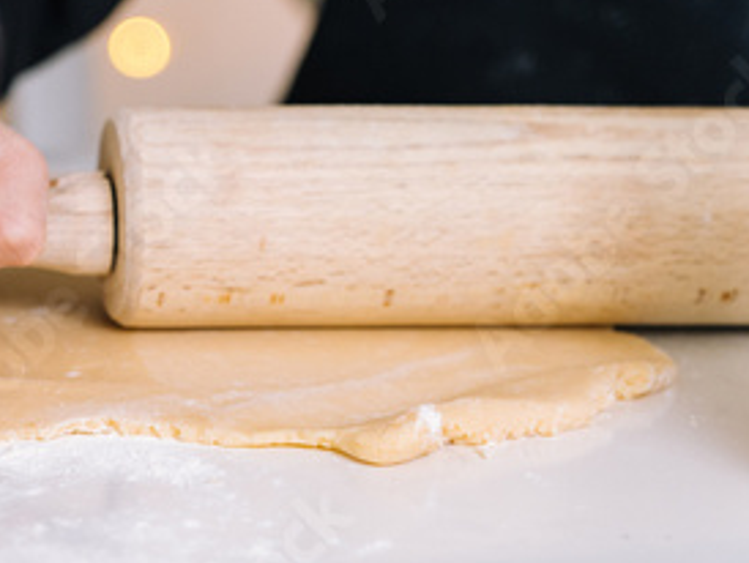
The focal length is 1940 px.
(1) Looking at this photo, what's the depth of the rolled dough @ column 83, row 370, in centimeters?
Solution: The rolled dough @ column 83, row 370 sits about 55.1 centimeters away.
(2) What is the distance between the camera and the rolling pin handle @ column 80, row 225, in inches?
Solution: Around 22.5 inches.
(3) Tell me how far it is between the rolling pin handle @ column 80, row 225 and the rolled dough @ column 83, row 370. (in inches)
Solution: Somewhere around 1.9 inches.
